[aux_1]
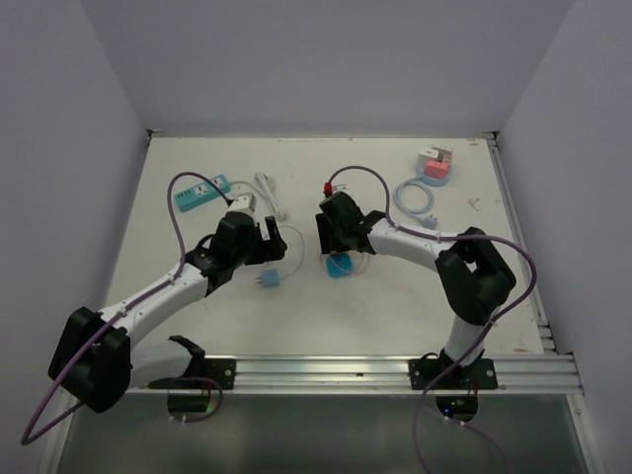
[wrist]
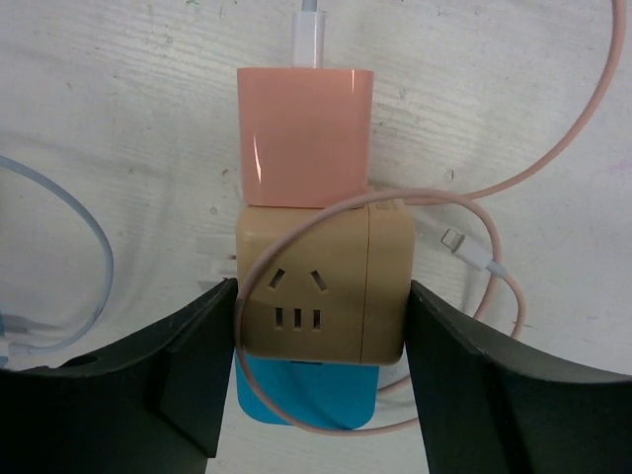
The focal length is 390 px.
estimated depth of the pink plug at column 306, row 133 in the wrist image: 11.8 centimetres
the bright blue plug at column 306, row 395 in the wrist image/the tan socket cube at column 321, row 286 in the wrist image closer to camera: the tan socket cube
